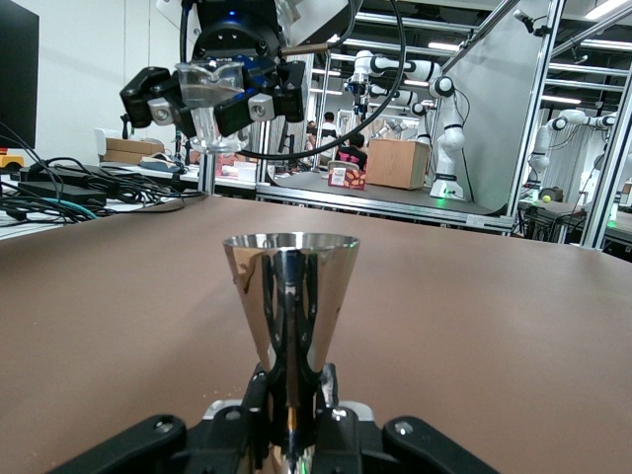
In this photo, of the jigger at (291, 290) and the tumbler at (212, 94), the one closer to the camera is the jigger.
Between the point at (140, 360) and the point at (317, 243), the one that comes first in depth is the point at (317, 243).
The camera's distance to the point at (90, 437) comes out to 214 millimetres.
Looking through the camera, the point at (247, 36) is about 326 millimetres away.
